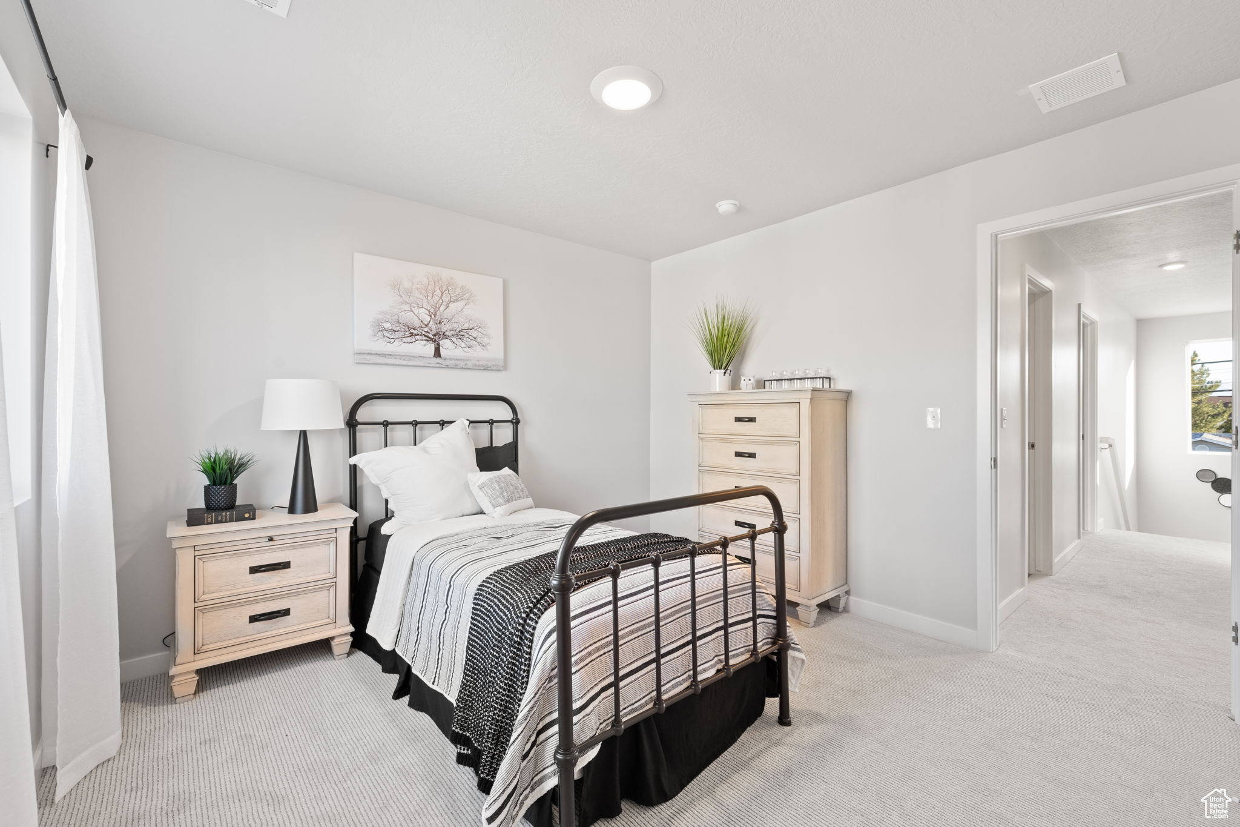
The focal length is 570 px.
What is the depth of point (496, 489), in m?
3.121
